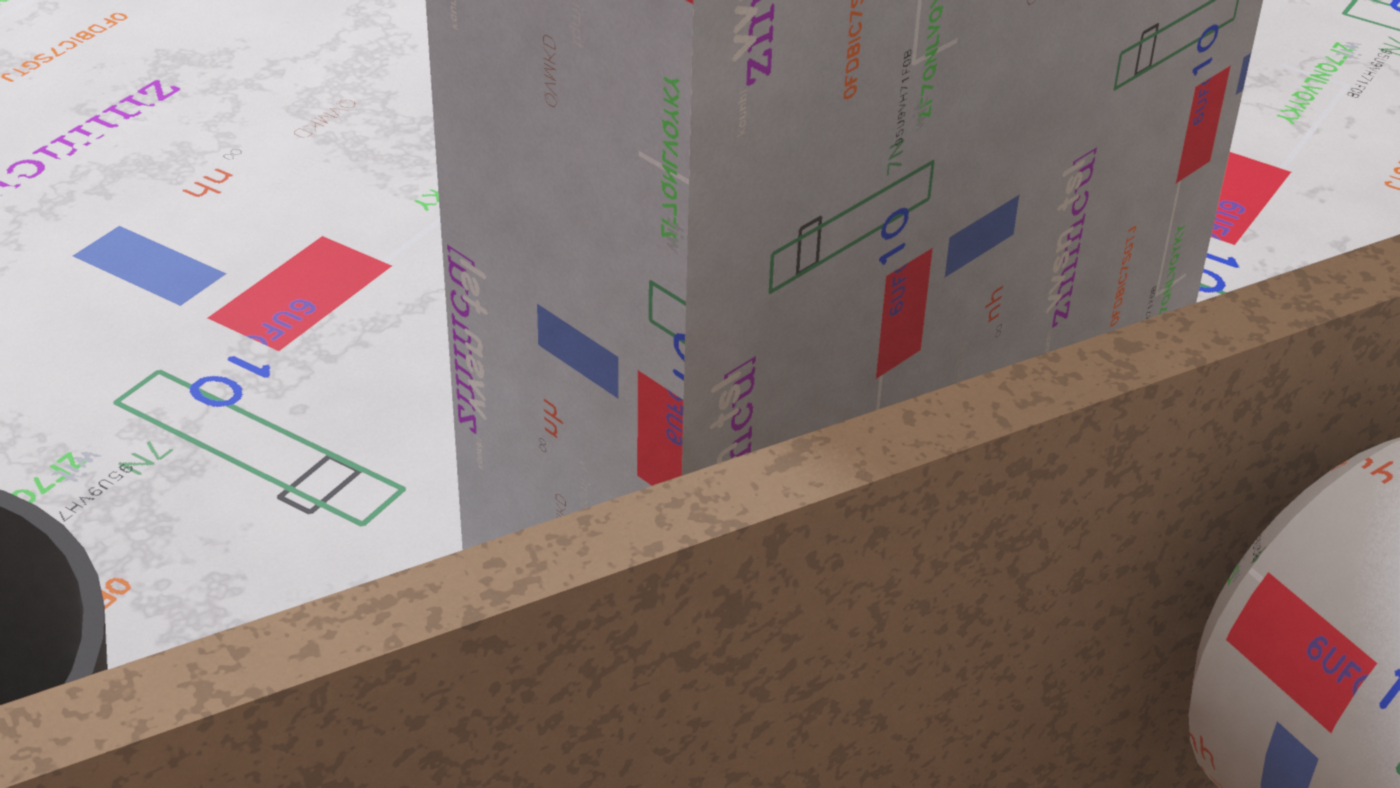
farther from camera (the spot at pixel x=1325, y=360 vs the spot at pixel x=1048, y=261) = The spot at pixel x=1048, y=261
the spot at pixel x=547, y=102 minus the spot at pixel x=750, y=478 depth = 4.9 centimeters
the spot at pixel x=437, y=257 depth from viewpoint = 52.9 centimeters
depth order the spot at pixel x=363, y=242 vs the spot at pixel x=1071, y=23 - farther = The spot at pixel x=363, y=242
measured distance the spot at pixel x=1048, y=261 to the spot at pixel x=750, y=478 = 15.1 centimeters
